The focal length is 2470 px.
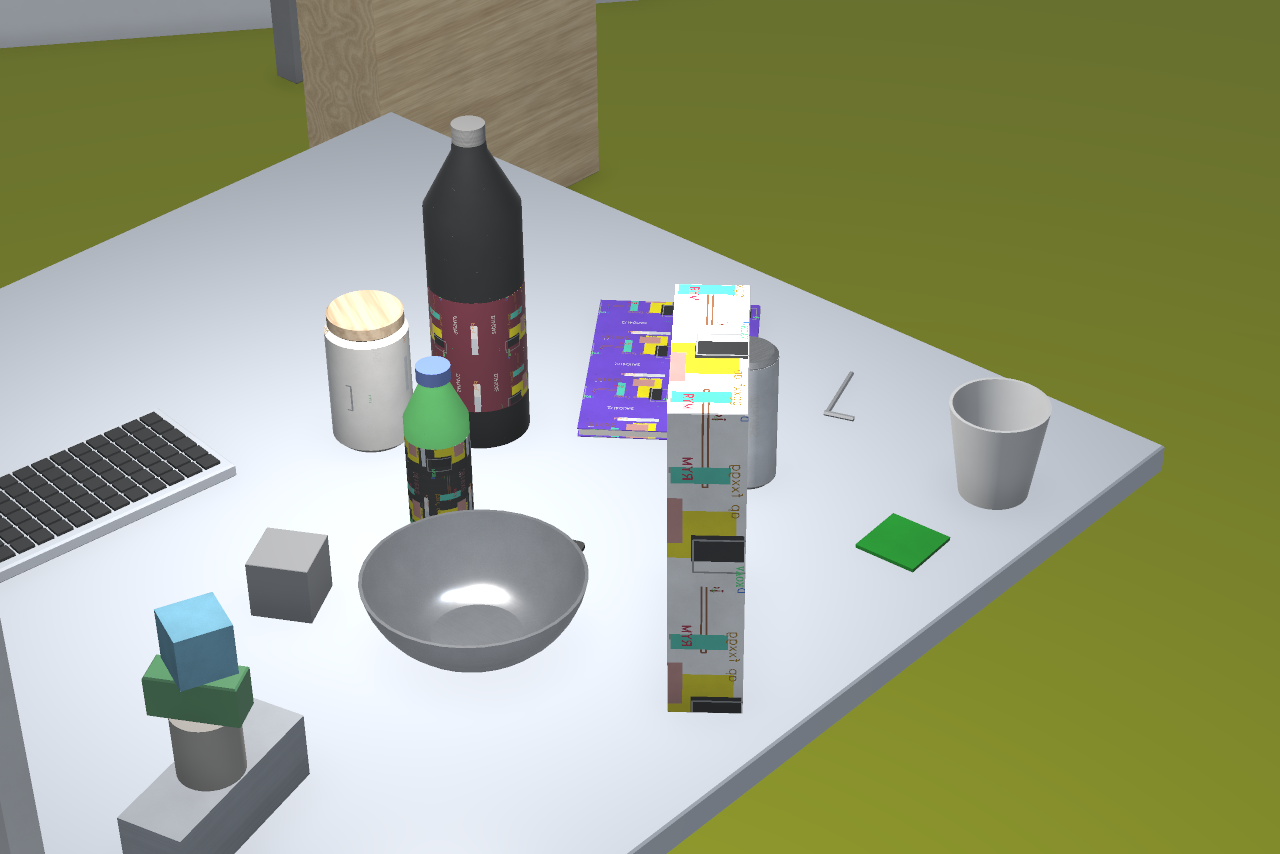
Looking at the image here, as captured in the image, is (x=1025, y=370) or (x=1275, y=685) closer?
(x=1275, y=685)

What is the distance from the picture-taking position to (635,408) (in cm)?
231.5

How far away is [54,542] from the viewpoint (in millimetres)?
2136

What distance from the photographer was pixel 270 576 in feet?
6.699

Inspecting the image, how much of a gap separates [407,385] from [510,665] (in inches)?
14.77

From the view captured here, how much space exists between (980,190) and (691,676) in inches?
95.23

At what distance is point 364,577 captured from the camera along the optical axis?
201.7 cm

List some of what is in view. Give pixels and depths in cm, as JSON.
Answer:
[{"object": "hex key", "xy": [835, 400], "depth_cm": 233.4}, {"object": "block", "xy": [196, 641], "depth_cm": 173.5}]

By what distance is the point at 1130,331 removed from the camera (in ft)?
12.564

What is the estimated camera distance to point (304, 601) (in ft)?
6.721

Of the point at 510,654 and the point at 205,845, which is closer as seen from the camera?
the point at 205,845

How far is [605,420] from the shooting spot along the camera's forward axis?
7.541 ft

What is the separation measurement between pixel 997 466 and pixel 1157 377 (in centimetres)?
163.4

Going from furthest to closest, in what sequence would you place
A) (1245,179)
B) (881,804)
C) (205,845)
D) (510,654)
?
(1245,179) > (881,804) > (510,654) > (205,845)

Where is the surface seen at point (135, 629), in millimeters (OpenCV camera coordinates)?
(-420, 169, 2056)

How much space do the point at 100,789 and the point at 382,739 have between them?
0.219 meters

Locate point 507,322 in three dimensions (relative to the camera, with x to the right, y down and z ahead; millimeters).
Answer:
(-119, -94, 2216)

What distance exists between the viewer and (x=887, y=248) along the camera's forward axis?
4.054 meters
